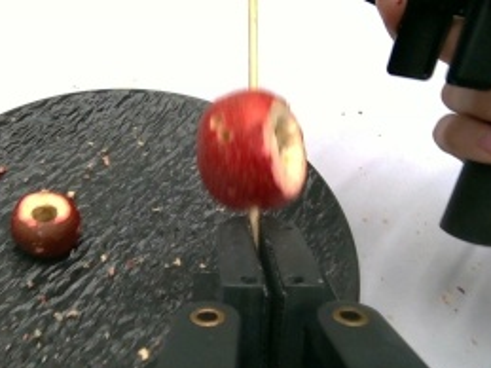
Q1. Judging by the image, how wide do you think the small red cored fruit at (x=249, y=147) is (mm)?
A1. 23 millimeters.

